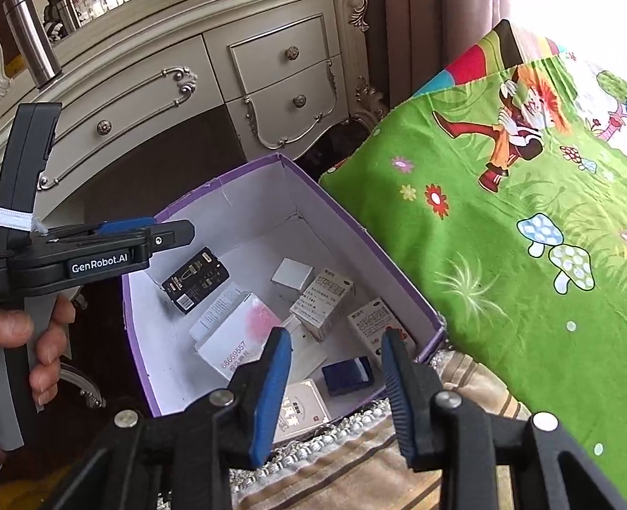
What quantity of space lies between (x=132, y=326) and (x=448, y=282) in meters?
0.30

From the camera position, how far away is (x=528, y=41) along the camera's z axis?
1.127ft

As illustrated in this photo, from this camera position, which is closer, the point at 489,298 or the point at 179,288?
the point at 489,298

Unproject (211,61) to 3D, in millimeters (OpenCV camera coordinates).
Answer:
(-187, -339, 487)

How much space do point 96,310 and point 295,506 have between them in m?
1.31

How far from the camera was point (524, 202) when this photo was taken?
297 millimetres

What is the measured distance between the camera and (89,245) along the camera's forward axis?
14.1 centimetres

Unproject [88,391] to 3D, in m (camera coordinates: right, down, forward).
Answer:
(-0.736, 0.437, 0.809)

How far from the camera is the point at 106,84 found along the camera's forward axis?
0.42 metres

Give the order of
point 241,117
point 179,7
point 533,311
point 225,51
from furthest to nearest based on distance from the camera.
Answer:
1. point 179,7
2. point 241,117
3. point 225,51
4. point 533,311

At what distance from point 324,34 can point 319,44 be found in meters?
0.03

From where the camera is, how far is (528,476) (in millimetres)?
50

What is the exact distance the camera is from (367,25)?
57.7 cm

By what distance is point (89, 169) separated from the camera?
0.49m

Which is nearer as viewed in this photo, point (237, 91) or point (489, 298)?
point (489, 298)

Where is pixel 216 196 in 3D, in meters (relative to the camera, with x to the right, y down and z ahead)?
(-0.127, -0.075, 0.409)

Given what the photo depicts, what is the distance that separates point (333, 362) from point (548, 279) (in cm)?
23.5

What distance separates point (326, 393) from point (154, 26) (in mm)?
578

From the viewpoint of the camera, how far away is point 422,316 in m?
0.26

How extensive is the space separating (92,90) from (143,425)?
22.67 inches

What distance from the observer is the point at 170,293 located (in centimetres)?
39.7

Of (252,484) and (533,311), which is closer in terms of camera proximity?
(252,484)

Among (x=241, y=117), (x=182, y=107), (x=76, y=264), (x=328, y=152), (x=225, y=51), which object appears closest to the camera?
(x=76, y=264)
